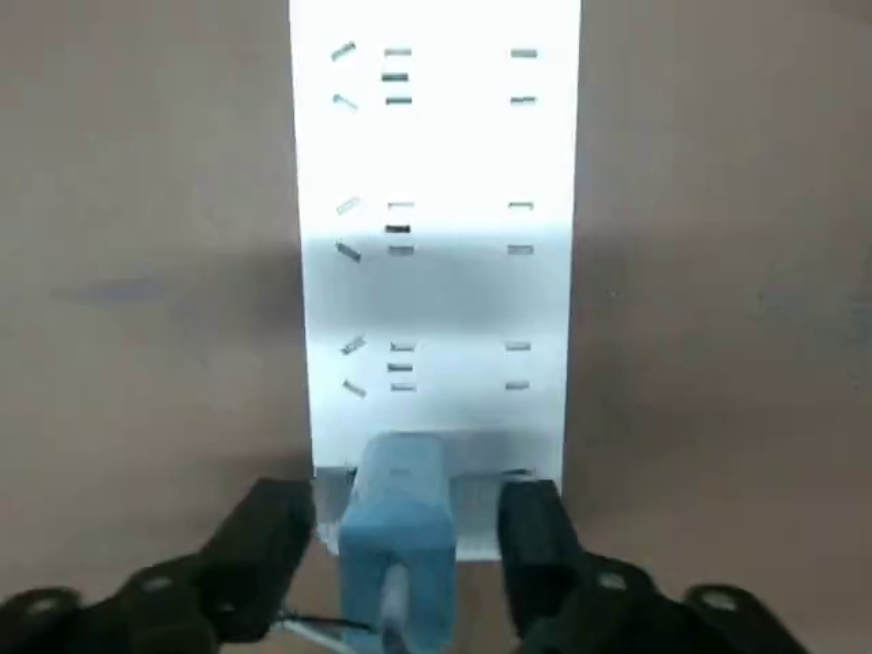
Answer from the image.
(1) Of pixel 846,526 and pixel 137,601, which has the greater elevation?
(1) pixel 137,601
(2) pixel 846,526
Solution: (1) pixel 137,601
